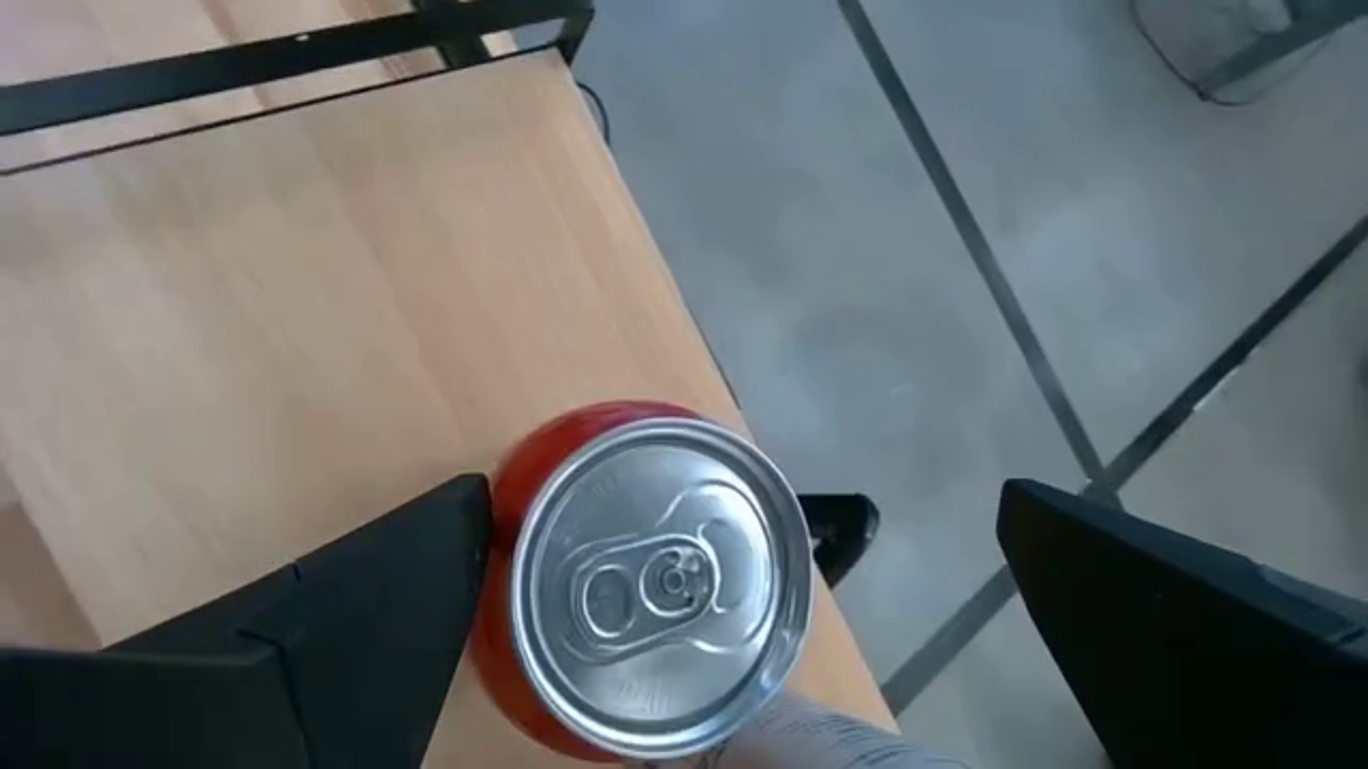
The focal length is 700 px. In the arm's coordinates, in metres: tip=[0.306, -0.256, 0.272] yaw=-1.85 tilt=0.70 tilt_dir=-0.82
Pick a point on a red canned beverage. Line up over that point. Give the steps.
Red canned beverage: at (653, 588)
Where the gripper would land: (736, 505)
Gap right in the image ≈ -0.015 m
Gap up in the image ≈ -0.014 m
Image right, in the arm's axes = (cos(yaw), sin(yaw)) = (cos(-1.85), sin(-1.85)) = (-0.276, -0.961)
Image up, in the arm's axes = (-sin(yaw), cos(yaw)) = (0.961, -0.276)
Move = gap right × image right + gap up × image up = -0.015 × (-0.276, -0.961) + (-0.014) × (0.961, -0.276) = (-0.009, 0.018) m
Target = tip + move = (0.306, -0.256) + (-0.009, 0.018) = (0.297, -0.238) m
Distance to move = √((-0.009)² + 0.018²) = 0.02012 m
Already lined up (within 0.02 m)? 0.02012 ≥ 0.02, so no
